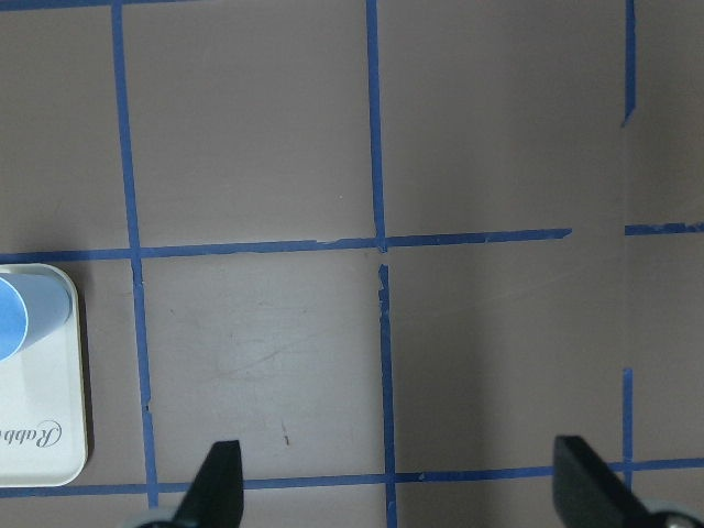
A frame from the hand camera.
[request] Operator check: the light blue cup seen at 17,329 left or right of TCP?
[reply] Left.
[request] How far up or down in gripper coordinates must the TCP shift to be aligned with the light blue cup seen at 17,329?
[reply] 1.1 in down.
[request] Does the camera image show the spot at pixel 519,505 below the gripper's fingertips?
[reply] Yes.
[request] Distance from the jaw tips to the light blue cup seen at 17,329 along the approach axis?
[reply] ~10.6 in.
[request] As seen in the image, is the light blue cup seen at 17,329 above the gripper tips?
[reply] Yes.
